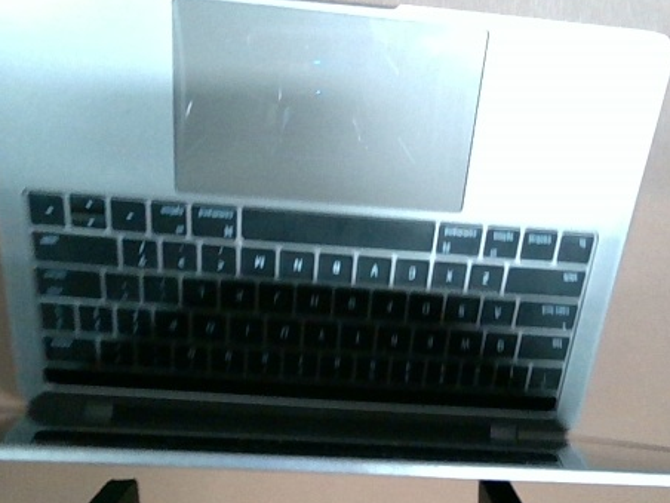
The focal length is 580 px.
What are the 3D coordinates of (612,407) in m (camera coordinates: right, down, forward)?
(0.159, 0.089, 0.319)

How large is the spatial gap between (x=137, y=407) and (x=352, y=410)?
0.378 ft

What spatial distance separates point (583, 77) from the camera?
0.258 metres

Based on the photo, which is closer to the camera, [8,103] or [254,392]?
[8,103]

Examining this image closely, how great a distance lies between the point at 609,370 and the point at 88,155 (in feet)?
0.952

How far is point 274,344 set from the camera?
0.296 m

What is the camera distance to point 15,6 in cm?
24.4

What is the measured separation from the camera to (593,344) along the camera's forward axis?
30.1 centimetres

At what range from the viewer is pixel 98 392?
30.4 centimetres

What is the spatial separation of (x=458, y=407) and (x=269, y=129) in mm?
177

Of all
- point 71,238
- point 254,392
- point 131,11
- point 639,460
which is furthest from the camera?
point 639,460

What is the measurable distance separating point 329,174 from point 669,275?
18.5 centimetres

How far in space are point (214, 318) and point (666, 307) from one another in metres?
0.238

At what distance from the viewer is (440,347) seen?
29.8 centimetres

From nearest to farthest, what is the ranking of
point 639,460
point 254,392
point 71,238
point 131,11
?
point 131,11
point 71,238
point 254,392
point 639,460

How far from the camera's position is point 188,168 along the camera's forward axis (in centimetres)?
26.6

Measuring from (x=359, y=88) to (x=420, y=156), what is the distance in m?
0.041

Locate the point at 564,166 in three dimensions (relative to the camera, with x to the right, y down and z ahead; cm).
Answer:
(10.8, -4.0, 26.9)

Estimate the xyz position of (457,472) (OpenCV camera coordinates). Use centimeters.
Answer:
(6.0, 10.9, 27.7)

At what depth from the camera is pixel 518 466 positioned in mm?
283

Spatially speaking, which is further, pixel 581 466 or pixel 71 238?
pixel 581 466

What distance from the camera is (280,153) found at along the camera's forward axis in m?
0.265

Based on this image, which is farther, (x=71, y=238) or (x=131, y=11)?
(x=71, y=238)
